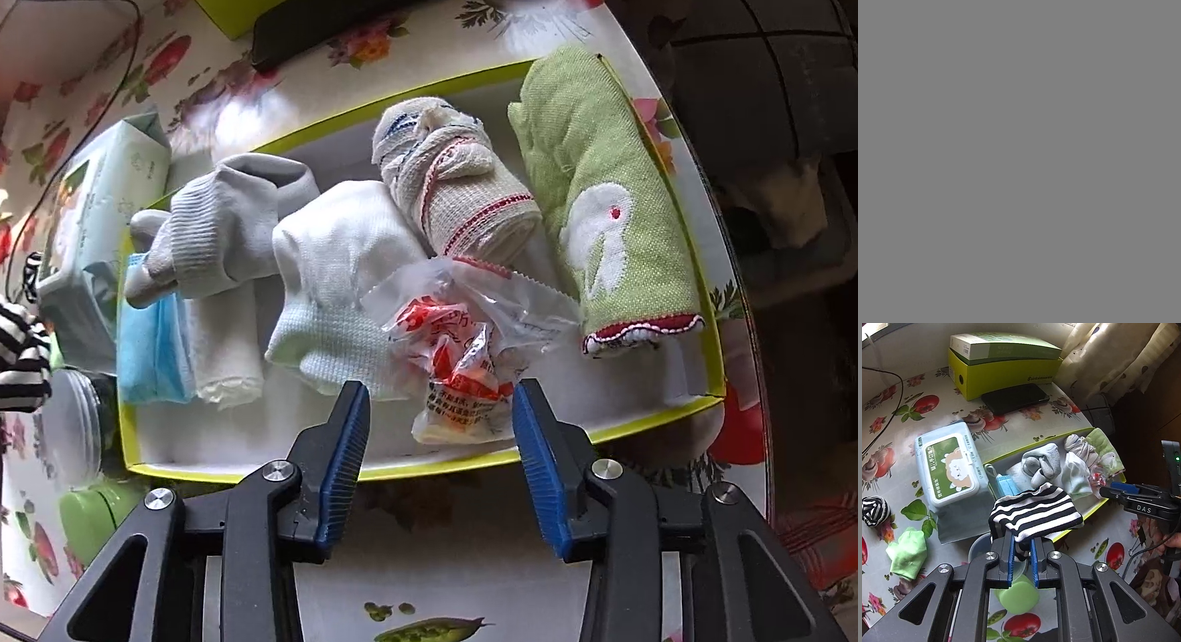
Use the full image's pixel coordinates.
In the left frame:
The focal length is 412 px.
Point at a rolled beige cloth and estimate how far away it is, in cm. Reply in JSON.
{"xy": [458, 191], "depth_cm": 14.1}
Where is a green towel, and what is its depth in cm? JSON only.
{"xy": [599, 191], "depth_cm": 12.0}
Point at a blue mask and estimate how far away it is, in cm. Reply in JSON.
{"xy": [147, 359], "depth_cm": 17.5}
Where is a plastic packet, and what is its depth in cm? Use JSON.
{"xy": [458, 351], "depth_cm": 13.2}
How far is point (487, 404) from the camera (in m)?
0.131
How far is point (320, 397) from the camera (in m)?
0.178
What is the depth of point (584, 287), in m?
0.127
